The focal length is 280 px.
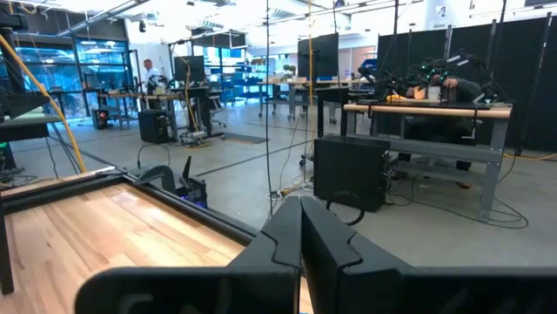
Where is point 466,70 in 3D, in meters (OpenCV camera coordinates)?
(2.055, -0.965, 3.057)

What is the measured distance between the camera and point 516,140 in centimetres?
378.6

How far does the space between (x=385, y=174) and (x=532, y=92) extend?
2776 mm

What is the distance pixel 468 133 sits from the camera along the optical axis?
2315 millimetres

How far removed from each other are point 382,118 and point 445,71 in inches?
25.58

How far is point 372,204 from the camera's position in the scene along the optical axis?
2.352 m

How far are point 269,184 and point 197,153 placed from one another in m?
1.833

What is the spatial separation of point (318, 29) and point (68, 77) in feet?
17.058

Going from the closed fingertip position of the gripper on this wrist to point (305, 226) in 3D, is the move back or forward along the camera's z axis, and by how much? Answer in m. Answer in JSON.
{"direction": "back", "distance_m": 0.021}

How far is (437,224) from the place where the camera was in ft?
7.168

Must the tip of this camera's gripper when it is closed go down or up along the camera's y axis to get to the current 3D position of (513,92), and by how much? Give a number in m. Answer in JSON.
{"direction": "up", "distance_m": 0.901}

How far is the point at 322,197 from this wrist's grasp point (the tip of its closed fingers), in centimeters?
255.2

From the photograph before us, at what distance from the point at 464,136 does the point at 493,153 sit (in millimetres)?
274

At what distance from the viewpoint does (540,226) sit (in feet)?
6.995

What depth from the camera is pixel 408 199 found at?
2651 millimetres

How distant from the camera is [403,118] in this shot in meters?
2.576

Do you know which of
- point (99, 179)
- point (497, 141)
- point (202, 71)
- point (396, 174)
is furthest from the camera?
point (202, 71)

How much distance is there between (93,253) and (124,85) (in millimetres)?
6495

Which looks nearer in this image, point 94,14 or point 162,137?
point 162,137

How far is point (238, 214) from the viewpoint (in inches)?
94.90

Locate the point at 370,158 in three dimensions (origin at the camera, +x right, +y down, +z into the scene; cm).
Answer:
(74.6, -0.6, 227.4)

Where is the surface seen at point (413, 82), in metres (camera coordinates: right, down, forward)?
(1.262, -0.706, 2.606)

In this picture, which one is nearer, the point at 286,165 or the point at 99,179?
the point at 99,179

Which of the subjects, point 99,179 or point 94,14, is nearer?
point 99,179

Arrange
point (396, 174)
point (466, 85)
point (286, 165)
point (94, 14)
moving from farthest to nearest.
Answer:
point (94, 14) > point (286, 165) > point (396, 174) > point (466, 85)

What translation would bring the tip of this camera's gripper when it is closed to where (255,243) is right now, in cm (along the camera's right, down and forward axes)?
(-1.6, 0.2, -4.0)

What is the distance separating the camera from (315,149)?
2.533 m
